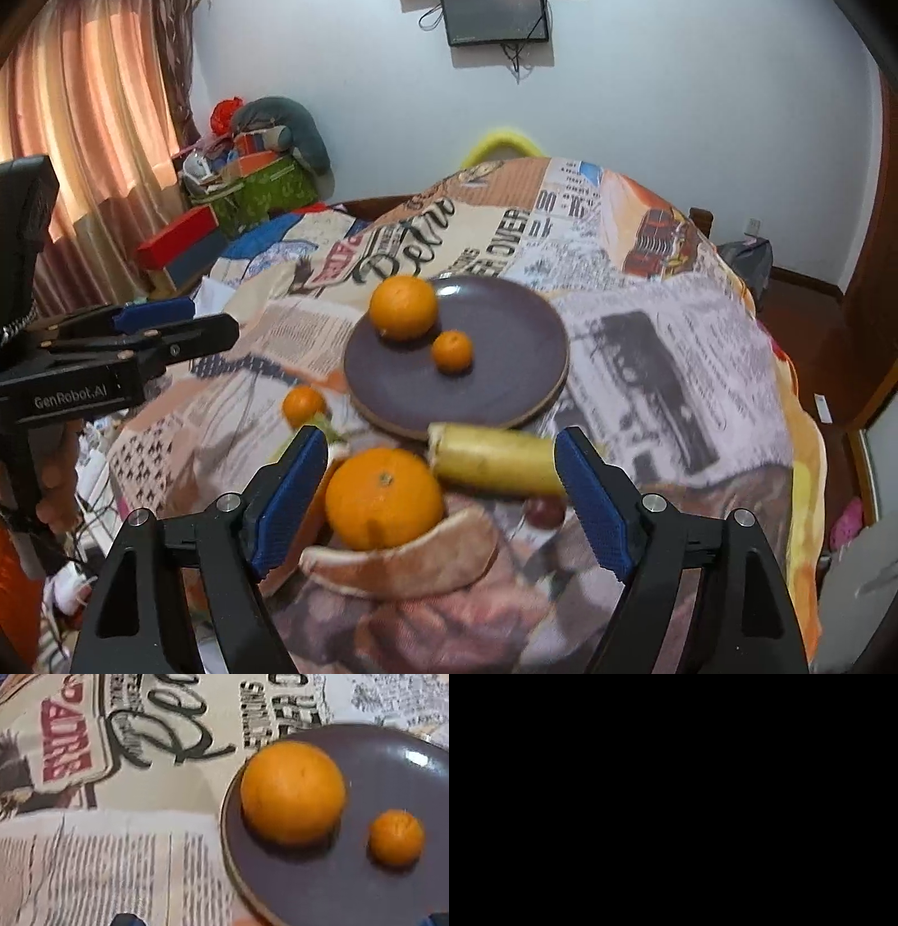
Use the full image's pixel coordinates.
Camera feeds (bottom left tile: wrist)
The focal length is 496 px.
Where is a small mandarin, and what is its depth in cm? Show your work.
Position in the image: (396, 838)
Edge pixels: (396, 810), (396, 871)
Apparent size = 871 - 810 = 61 px
Actual size: about 3.7 cm
Distance from the camera = focal length * actual size / apparent size = 496 * 3.7 / 61 = 30.1 cm
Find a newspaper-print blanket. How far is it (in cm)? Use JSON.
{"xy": [156, 728], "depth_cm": 39.4}
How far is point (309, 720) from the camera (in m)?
0.430
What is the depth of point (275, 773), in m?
0.280
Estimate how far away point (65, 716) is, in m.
0.378
